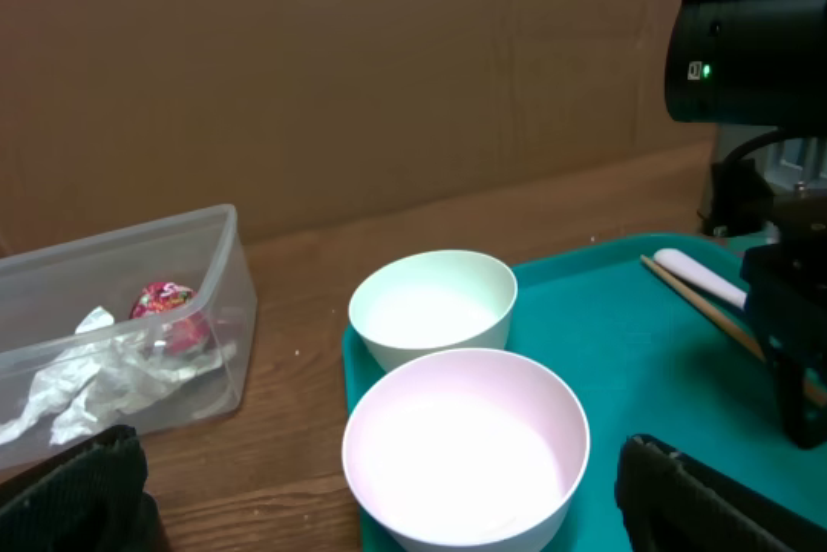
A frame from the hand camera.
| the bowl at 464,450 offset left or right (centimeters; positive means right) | +5 |
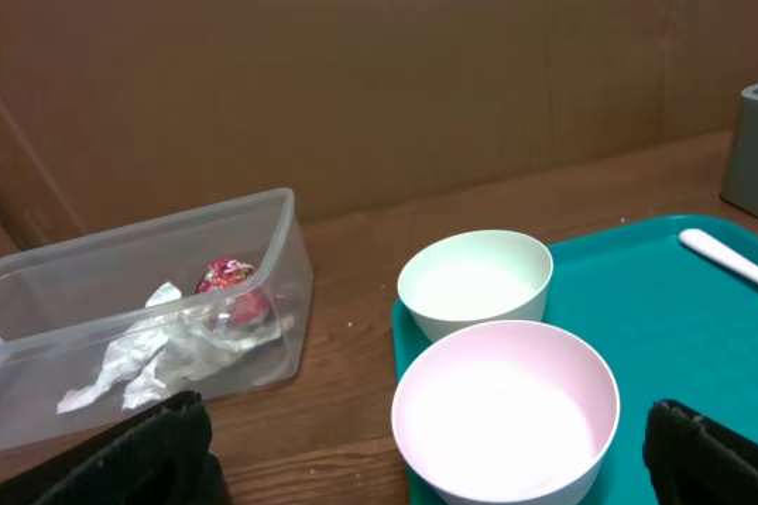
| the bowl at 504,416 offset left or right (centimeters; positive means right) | +5 |
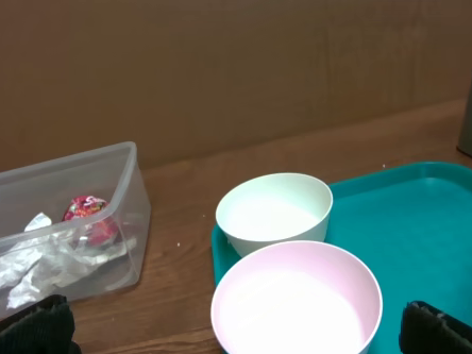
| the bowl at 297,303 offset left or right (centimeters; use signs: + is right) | +5 |
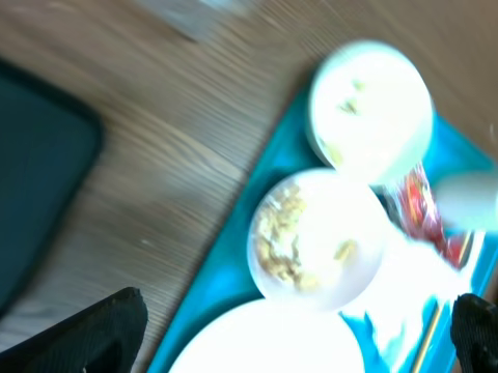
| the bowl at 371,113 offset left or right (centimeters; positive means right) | +7 |
